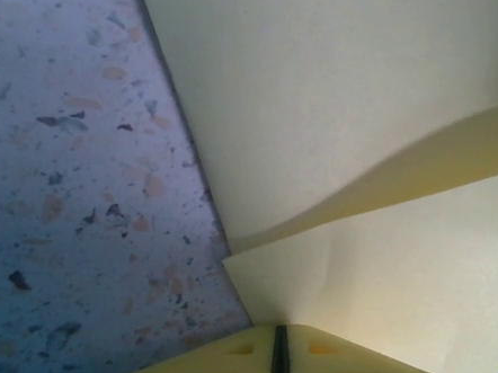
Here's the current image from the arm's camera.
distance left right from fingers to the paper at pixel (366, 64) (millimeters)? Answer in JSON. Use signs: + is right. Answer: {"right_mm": 17}
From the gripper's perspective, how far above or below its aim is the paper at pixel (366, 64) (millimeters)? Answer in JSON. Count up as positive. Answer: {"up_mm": 54}
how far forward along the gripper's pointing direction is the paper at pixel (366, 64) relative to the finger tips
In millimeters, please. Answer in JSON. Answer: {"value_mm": 23}
